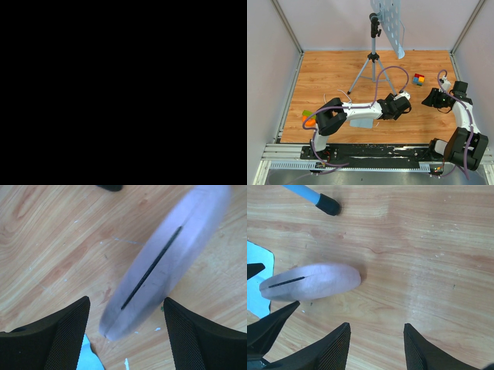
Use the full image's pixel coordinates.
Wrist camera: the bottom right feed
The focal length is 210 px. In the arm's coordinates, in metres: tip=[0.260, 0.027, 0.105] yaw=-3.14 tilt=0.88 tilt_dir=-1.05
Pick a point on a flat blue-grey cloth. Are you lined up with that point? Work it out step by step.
Flat blue-grey cloth: at (254, 258)
Where the gripper would land if lowered straight down: (422, 308)
Offset right in the picture ≈ -0.335 m
Offset up in the picture ≈ 0.065 m
Picture right, in the arm's axes = (cos(yaw), sin(yaw)) = (cos(-3.14), sin(-3.14)) = (-1.000, -0.002)
Picture up, in the arm's axes = (-sin(yaw), cos(yaw)) = (0.002, -1.000)
Move = offset right × picture right + offset up × picture up = -0.335 × (-1.000, -0.002) + 0.065 × (0.002, -1.000) = (0.335, -0.064) m
New position = tip + move = (0.260, 0.027) + (0.335, -0.064) = (0.595, -0.037) m
Distance to move = √(0.335² + (-0.064)²) = 0.341 m
Lined up (within 0.02 m)? 0.341 ≥ 0.02, so no
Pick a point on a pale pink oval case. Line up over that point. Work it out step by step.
Pale pink oval case: at (312, 280)
Where the gripper would land if lowered straight down: (422, 308)
Offset right in the picture ≈ -0.105 m
Offset up in the picture ≈ 0.030 m
Picture right, in the arm's axes = (cos(yaw), sin(yaw)) = (cos(-3.14), sin(-3.14)) = (-1.000, -0.002)
Picture up, in the arm's axes = (-sin(yaw), cos(yaw)) = (0.002, -1.000)
Move = offset right × picture right + offset up × picture up = -0.105 × (-1.000, -0.002) + 0.030 × (0.002, -1.000) = (0.105, -0.030) m
New position = tip + move = (0.260, 0.027) + (0.105, -0.030) = (0.365, -0.003) m
Distance to move = √(0.105² + (-0.030)²) = 0.109 m
Lined up to begin with (within 0.02 m)? 0.109 ≥ 0.02, so no
